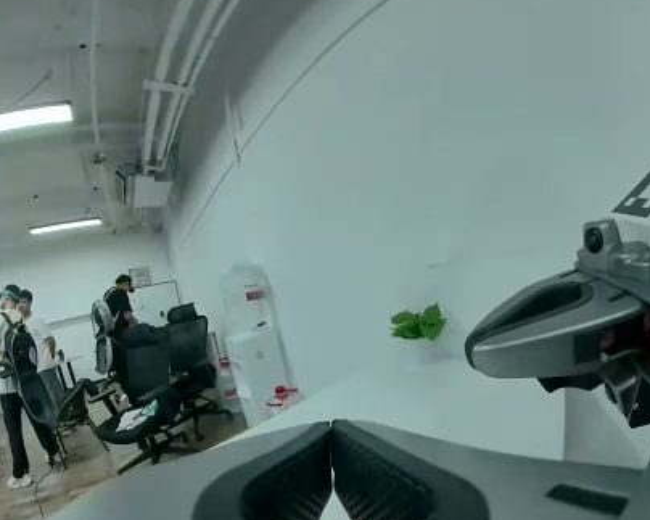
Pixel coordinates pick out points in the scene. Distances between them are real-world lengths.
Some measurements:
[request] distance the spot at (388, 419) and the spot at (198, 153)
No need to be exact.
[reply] Around 313 centimetres, point to point.
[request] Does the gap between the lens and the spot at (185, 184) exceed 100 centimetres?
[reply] Yes.
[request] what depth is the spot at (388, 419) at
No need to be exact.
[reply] Close to 45 centimetres.
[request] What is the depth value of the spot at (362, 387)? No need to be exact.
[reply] Maybe 65 centimetres.
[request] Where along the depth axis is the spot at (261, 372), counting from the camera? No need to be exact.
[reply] That's 142 centimetres.
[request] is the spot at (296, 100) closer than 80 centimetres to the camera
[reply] No.
